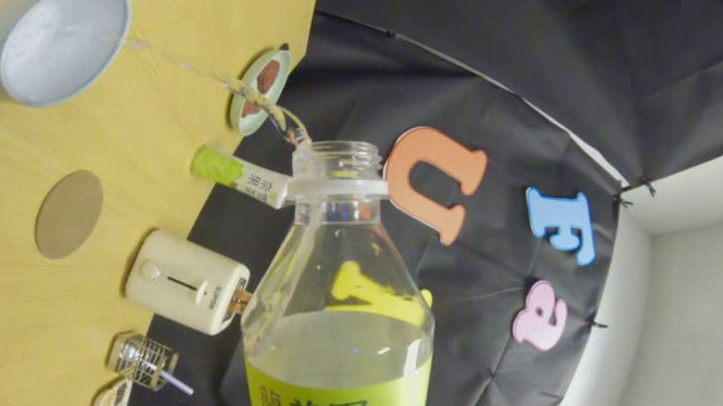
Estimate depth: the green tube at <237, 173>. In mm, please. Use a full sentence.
From the viewpoint of this photo, the green tube at <237, 173> is 513 millimeters away.

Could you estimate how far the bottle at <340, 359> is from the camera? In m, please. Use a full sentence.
Relative to the camera, the bottle at <340, 359> sits at a depth of 0.084 meters.

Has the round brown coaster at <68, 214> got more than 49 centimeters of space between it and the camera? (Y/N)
N

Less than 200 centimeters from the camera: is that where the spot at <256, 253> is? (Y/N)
Y

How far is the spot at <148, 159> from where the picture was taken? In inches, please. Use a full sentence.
The distance from the camera to the spot at <148, 159> is 14.4 inches.

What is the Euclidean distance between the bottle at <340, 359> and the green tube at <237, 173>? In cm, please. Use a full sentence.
The direct distance between the bottle at <340, 359> and the green tube at <237, 173> works out to 47.8 centimeters.

